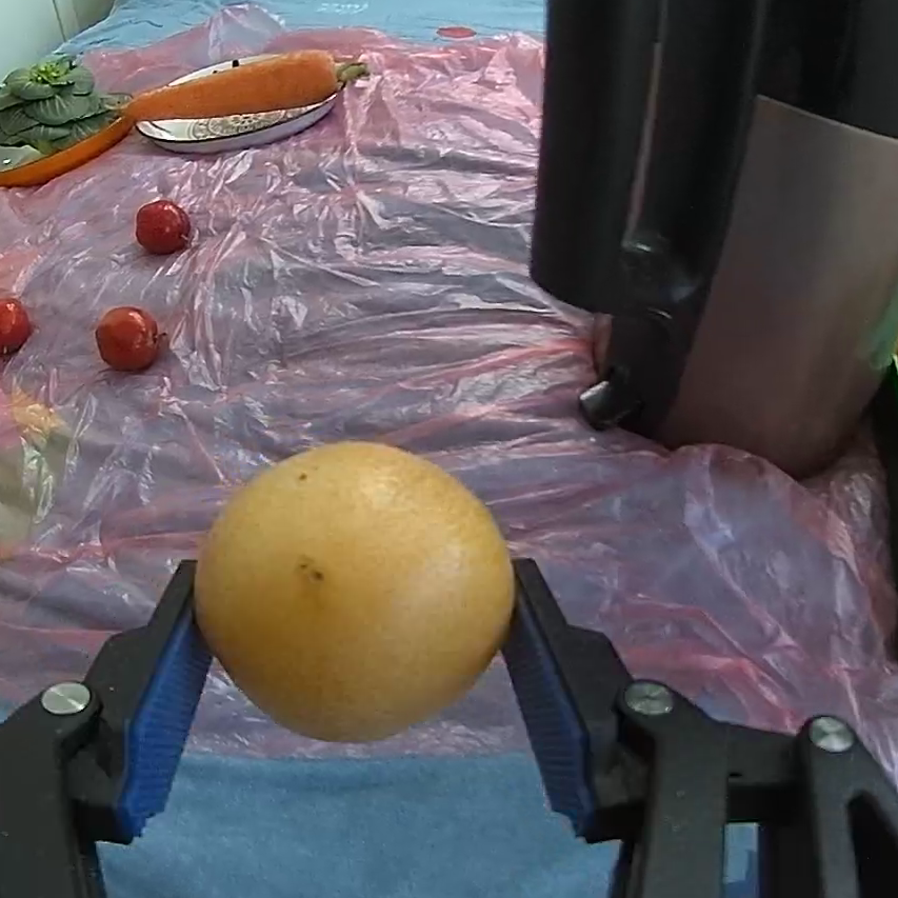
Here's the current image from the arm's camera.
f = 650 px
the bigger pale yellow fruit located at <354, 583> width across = 5 centimeters
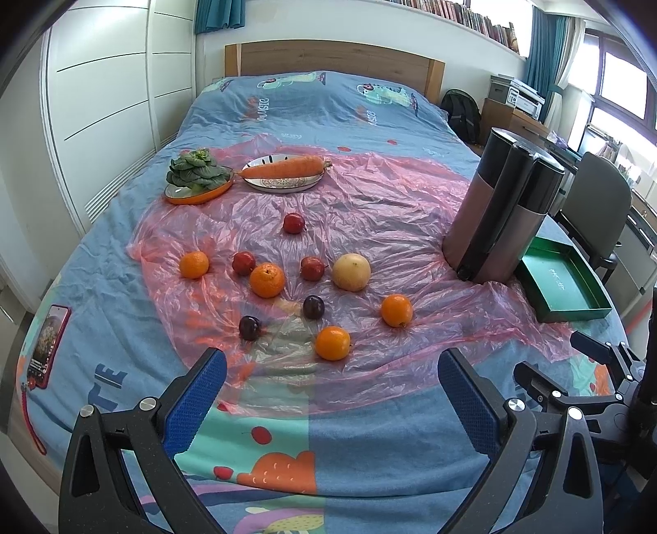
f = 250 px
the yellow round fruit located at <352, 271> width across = 5 centimeters
